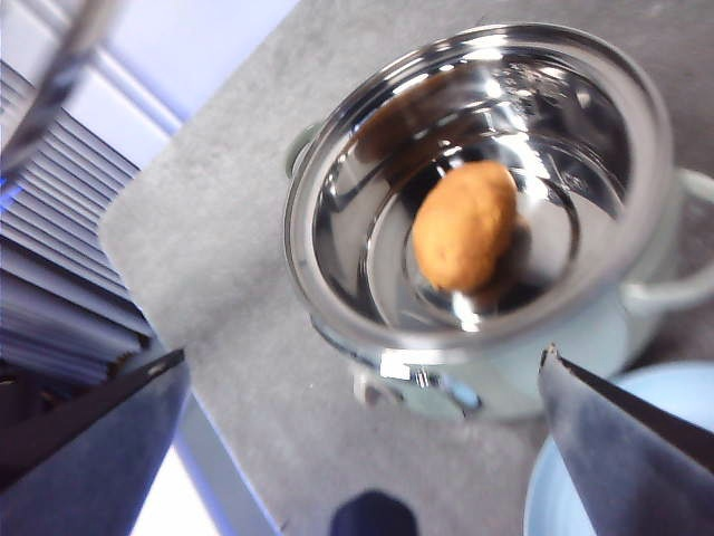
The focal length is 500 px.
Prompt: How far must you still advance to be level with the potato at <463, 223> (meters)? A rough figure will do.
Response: 0.19 meters

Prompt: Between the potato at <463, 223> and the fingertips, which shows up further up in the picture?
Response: The potato at <463, 223>

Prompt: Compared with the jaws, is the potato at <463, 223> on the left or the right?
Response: Right

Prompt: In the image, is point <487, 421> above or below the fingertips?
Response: Below

